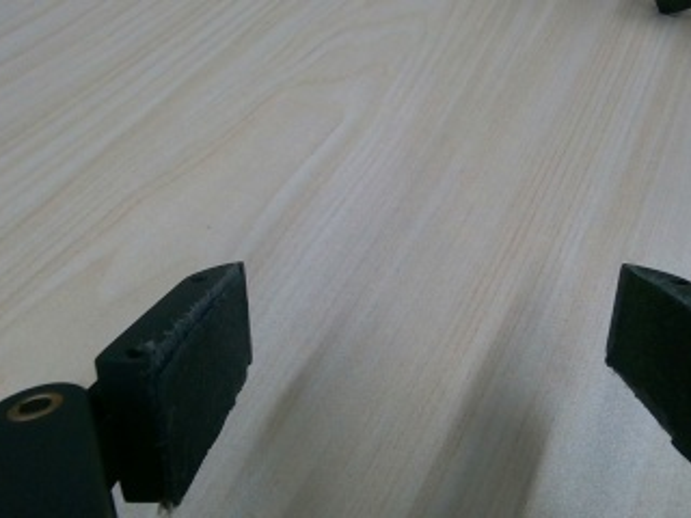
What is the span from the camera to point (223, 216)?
0.484 feet

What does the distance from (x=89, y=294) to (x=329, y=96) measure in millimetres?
102

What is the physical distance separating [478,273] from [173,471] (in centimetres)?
9.5

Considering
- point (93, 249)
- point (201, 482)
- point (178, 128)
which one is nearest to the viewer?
point (201, 482)

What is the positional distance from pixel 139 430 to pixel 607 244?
0.436ft

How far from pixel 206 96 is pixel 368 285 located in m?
0.097

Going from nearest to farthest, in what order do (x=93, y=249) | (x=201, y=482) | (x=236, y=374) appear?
1. (x=236, y=374)
2. (x=201, y=482)
3. (x=93, y=249)

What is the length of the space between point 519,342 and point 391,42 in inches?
5.16

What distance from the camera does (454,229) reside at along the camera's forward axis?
14.2cm

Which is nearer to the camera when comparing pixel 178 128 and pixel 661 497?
pixel 661 497

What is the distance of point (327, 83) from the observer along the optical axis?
17.6 centimetres

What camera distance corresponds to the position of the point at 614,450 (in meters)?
0.109

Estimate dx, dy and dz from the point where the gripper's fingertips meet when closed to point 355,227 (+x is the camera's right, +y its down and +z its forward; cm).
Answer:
(-1.7, -1.7, 3.2)

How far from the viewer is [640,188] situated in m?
0.148

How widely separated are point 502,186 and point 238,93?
0.100m

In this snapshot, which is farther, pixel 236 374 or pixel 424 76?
pixel 424 76

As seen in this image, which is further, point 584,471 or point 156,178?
point 156,178

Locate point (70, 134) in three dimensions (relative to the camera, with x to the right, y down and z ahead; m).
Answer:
(-0.093, -0.042, 0.167)

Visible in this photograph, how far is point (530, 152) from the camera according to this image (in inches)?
6.19

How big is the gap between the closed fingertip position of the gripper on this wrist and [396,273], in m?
0.024

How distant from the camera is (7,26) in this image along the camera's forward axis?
0.652 feet

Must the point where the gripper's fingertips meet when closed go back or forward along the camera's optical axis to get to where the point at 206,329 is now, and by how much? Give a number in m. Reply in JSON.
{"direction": "back", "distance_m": 0.035}

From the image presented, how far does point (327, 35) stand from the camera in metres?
0.191

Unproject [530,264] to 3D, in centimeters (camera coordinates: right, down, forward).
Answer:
(5.5, 0.2, 13.5)

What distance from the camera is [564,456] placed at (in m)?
0.109

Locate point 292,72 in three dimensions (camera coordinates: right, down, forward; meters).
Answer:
(-0.020, -0.071, 0.180)

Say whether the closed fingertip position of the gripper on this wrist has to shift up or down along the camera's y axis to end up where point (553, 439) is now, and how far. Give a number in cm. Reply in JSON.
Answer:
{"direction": "down", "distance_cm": 3.7}
